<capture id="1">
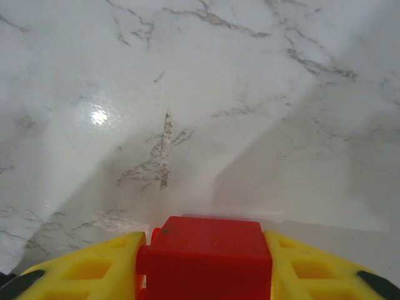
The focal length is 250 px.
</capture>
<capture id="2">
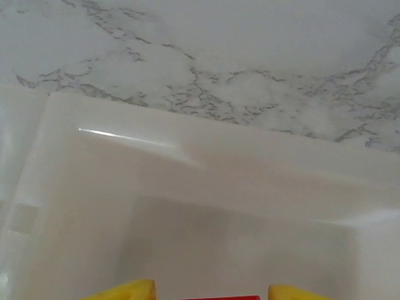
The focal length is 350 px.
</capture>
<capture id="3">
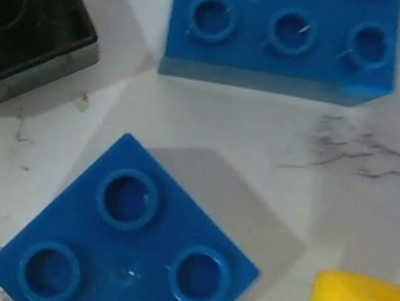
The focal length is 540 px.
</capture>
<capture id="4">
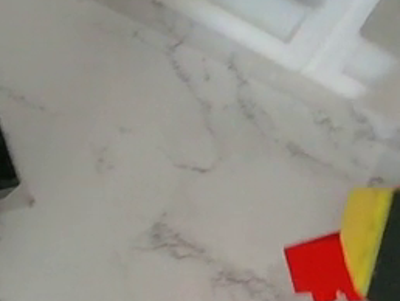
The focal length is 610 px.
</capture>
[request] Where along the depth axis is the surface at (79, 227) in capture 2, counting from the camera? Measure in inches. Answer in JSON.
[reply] {"value_in": 4}
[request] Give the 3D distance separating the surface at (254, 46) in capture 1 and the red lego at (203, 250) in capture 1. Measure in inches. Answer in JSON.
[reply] {"value_in": 3}
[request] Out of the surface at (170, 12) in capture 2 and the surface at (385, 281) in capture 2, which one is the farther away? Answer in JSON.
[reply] {"value": "surface at (170, 12) in capture 2"}
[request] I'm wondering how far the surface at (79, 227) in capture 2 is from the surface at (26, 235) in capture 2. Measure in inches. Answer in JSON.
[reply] {"value_in": 1}
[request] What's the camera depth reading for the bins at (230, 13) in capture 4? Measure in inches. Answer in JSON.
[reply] {"value_in": 11}
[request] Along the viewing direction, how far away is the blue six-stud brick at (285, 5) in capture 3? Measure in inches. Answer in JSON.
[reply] {"value_in": 4}
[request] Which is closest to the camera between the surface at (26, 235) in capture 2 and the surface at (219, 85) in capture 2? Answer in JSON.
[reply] {"value": "surface at (26, 235) in capture 2"}
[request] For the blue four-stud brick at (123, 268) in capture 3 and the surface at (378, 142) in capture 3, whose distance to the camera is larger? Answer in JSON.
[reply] {"value": "surface at (378, 142) in capture 3"}
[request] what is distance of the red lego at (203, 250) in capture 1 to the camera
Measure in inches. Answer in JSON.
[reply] {"value_in": 3}
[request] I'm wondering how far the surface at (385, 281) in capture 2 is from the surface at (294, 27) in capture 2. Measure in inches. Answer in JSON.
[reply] {"value_in": 6}
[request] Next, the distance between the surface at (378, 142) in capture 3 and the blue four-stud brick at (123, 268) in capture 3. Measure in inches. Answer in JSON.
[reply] {"value_in": 3}
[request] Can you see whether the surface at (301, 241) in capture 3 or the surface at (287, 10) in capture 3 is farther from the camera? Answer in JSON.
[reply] {"value": "surface at (301, 241) in capture 3"}
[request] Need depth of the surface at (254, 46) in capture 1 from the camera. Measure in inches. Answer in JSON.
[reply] {"value_in": 4}
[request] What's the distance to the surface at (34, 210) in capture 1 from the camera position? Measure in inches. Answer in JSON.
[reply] {"value_in": 5}
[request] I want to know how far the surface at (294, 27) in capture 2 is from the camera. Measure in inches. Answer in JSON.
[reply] {"value_in": 8}
